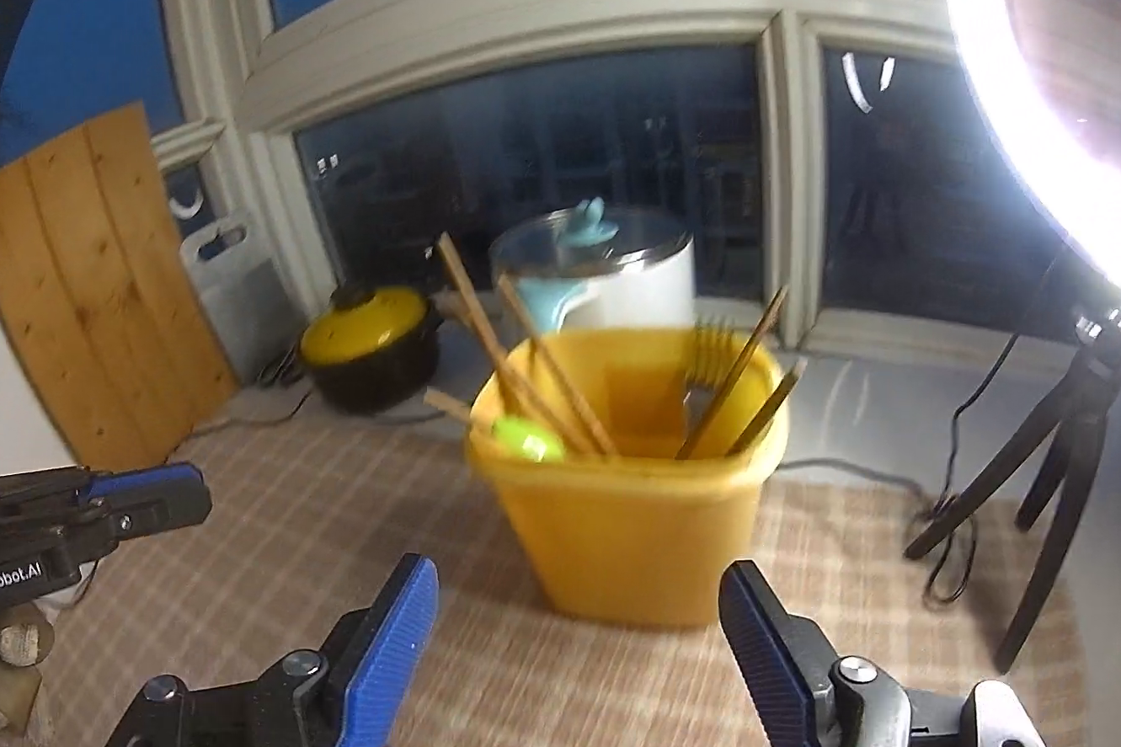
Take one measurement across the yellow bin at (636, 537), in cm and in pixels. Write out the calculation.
Physical size: about 17.2 cm
Opposite edges: (582, 617), (654, 329)
Apparent size = sqrt((654 - 582)^2 + (617 - 329)^2) = 297 px
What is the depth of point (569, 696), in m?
0.263
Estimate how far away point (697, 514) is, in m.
0.207
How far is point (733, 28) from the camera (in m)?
0.343
